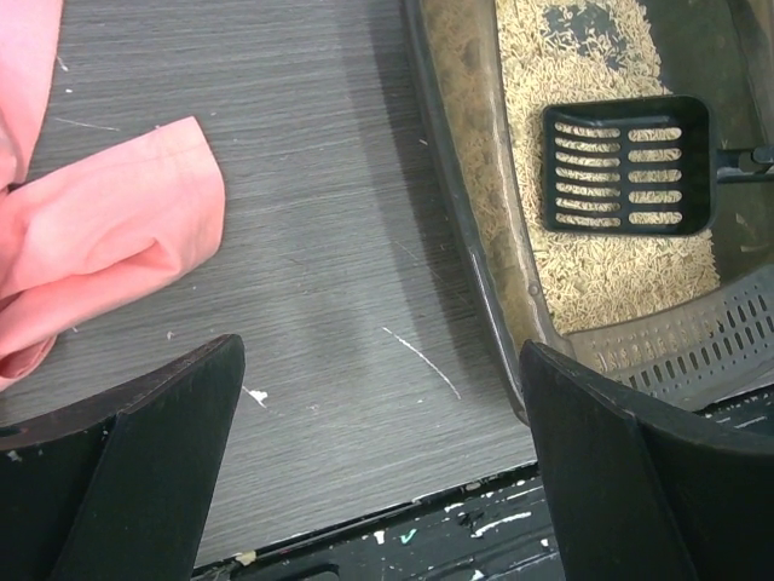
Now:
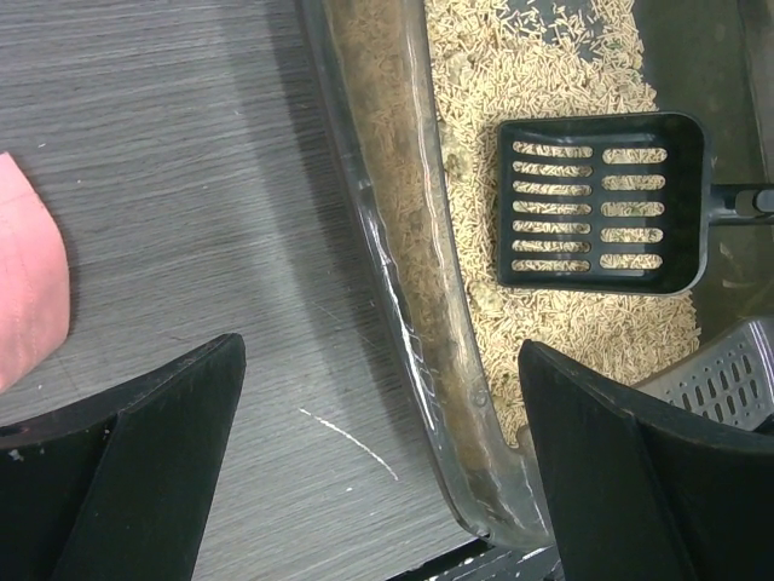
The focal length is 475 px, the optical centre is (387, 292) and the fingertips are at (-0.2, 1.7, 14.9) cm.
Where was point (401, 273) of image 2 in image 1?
[473, 209]
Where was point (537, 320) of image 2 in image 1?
[577, 264]
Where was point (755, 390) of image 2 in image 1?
[770, 325]
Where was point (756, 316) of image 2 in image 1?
[766, 264]
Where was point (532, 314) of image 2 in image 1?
[573, 258]
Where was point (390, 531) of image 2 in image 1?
[452, 444]
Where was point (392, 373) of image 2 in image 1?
[457, 305]
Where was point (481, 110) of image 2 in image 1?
[529, 100]
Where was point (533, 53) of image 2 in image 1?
[570, 61]
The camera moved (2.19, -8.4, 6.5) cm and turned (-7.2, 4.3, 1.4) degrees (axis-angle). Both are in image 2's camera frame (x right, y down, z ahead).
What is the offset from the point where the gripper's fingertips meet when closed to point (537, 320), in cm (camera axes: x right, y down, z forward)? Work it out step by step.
Match in image 1: (577, 264)
Lens distortion: small
Corrected for the turn = (577, 264) rotated by (7.2, -4.3, -1.4) degrees = (538, 201)
Parallax in y = 201 - 320 = -119 px
Pixels from centre = 201 - 292 = -91 px
Depth = (focal length * move down - pixels from centre * move ahead) / parallax = (475 * (-8.4) - (-91) * 6.5) / (-119) = (-3990 - (-591.5)) / (-119) = -3398.5 / (-119) = 28.6 cm
Right of the camera = (x - centre x) * depth / focal length = (537 - 387) * 28.6 / 475 = 9.0 cm
Down from the camera = (y - centre y) * depth / focal length = (320 - 292) * 28.6 / 475 = 1.7 cm
Offset = (right, down, depth) - fingertips = (9.0, 1.7, 28.6) - (-0.2, 1.7, 14.9) = (9.2, 0.0, 13.7) cm
Between the fingers? no
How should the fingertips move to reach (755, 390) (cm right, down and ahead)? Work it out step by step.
Match in image 1: (770, 325)
Lens distortion: small
Corrected for the turn = (770, 325) rotated by (7.2, -4.3, -1.4) degrees = (715, 257)
Parallax in y = 257 - 390 = -133 px
Pixels from centre = 257 - 292 = -35 px
Depth = (focal length * move down - pixels from centre * move ahead) / parallax = (475 * (-8.4) - (-35) * 6.5) / (-133) = (-3990 - (-227.5)) / (-133) = -3762.5 / (-133) = 28.3 cm
Right of the camera: about 22.3 cm
Down from the camera: about 5.9 cm
Offset = (right, down, depth) - fingertips = (22.3, 5.9, 28.3) - (-0.2, 1.7, 14.9) = (22.5, 4.2, 13.4) cm
Between the fingers? no
